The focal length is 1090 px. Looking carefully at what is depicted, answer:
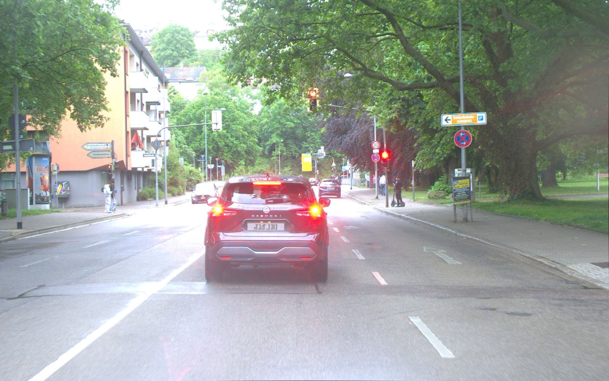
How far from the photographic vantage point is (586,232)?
2746 centimetres

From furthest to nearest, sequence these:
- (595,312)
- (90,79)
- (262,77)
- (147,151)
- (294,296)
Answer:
(147,151) > (262,77) > (90,79) > (294,296) > (595,312)

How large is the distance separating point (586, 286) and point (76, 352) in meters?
9.47

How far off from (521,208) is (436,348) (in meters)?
31.3

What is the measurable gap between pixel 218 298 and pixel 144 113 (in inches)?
2510

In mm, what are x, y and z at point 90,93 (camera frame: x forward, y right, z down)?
(42631, -8321, -3638)

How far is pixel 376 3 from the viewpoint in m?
43.4

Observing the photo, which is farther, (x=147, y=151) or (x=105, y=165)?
(x=147, y=151)

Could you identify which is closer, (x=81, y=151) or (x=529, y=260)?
(x=529, y=260)

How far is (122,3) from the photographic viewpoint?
168 feet

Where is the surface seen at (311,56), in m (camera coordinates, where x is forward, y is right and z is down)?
(48.77, 0.39, -5.77)

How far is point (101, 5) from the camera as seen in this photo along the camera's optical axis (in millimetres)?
43642

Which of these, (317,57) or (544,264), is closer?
(544,264)

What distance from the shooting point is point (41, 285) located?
16691mm

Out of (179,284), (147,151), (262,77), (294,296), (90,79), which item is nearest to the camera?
(294,296)

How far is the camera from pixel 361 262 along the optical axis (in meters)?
20.4

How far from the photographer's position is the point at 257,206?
49.7 ft

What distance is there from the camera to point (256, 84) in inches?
1864

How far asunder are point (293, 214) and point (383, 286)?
174cm

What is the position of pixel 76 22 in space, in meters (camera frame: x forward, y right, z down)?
(42.26, -8.79, -6.33)

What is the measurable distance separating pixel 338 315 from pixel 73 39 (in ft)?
105

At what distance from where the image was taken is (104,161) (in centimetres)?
7113

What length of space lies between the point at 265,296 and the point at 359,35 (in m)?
31.4
